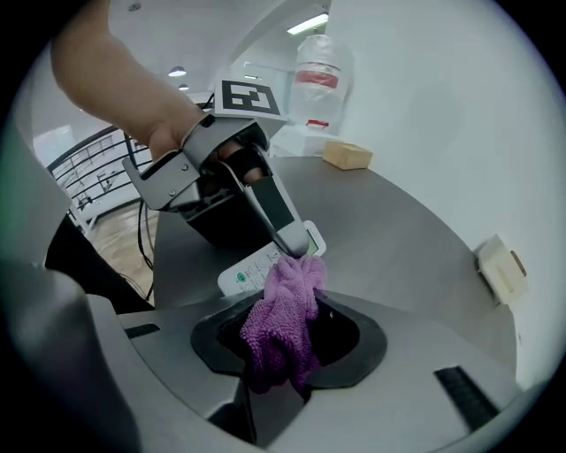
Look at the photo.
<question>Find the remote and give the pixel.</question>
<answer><249, 271></answer>
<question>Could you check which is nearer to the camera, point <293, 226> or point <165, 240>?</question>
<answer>point <293, 226></answer>
